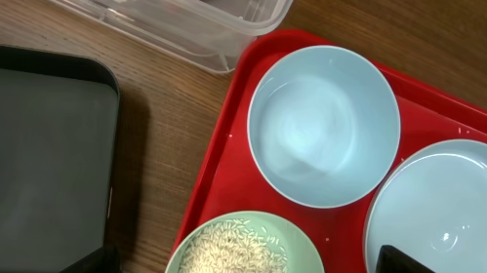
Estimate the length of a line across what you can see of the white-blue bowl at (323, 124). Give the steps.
Real span ≈ 12.0 cm
Edges: (323, 46), (323, 207)
Span in the image = 207 - 46 = 161 px
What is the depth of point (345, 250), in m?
0.29
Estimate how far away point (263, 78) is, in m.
0.22
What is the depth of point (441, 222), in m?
0.30
